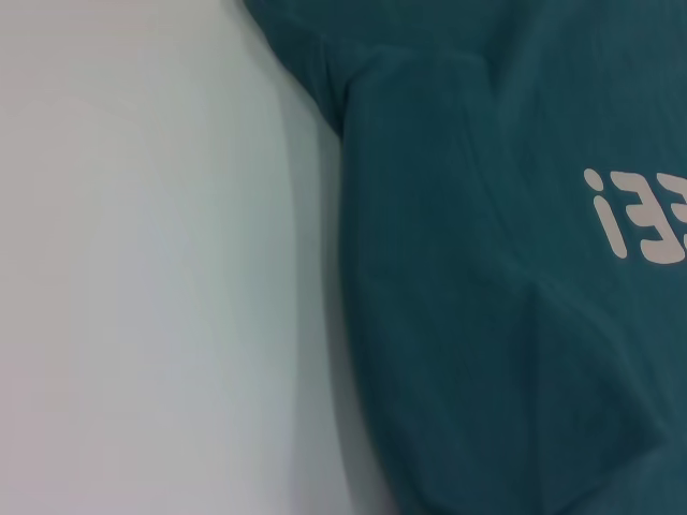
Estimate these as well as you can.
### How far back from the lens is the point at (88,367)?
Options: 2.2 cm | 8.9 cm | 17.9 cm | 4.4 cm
17.9 cm

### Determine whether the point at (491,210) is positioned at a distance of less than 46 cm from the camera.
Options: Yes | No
Yes

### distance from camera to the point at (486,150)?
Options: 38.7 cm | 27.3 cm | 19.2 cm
27.3 cm

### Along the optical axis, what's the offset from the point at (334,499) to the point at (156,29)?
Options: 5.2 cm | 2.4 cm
5.2 cm

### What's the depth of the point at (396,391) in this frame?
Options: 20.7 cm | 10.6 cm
20.7 cm

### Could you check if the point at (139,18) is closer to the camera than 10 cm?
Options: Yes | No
No

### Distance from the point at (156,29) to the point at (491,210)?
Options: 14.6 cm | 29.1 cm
14.6 cm

